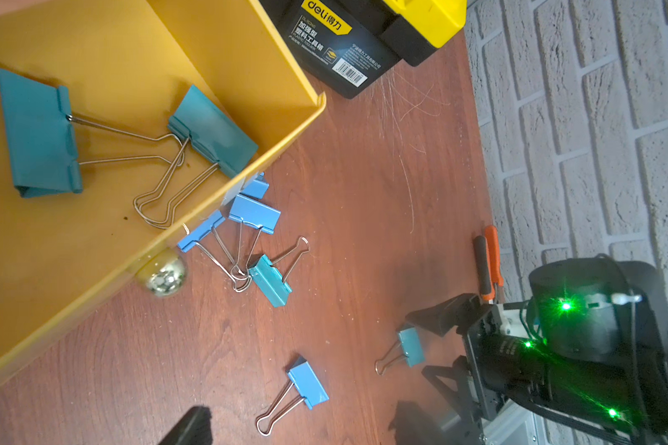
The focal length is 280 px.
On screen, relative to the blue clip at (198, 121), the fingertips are lower.
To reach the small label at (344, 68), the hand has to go right.
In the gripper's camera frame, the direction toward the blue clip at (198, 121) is up.
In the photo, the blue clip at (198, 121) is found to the left of the gripper.
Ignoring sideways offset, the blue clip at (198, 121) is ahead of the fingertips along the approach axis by 13.1 cm.
